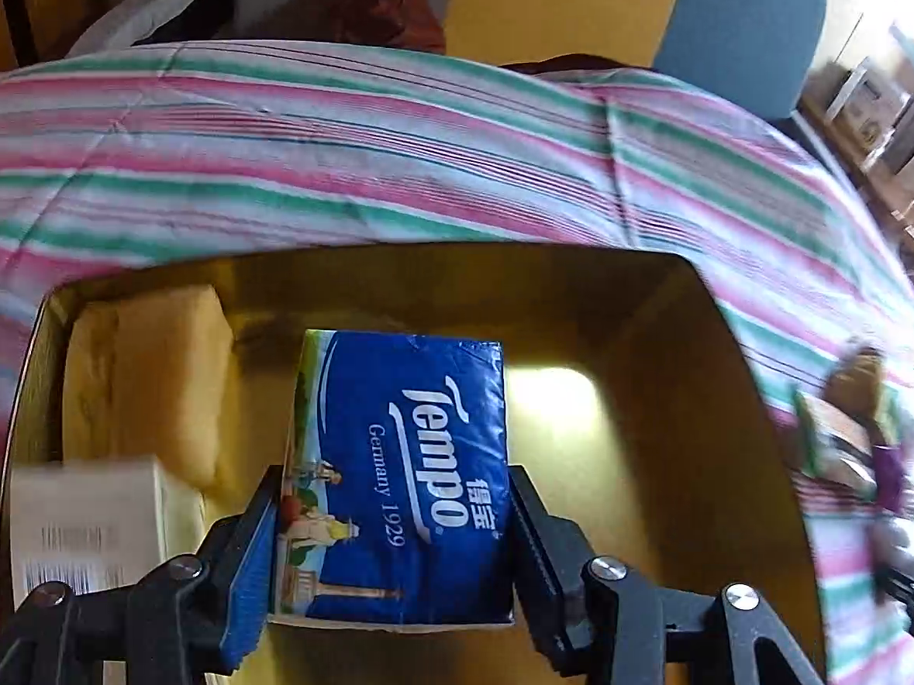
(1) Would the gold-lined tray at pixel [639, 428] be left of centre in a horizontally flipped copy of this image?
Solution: Yes
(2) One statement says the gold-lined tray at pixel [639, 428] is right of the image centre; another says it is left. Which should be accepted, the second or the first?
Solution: The first
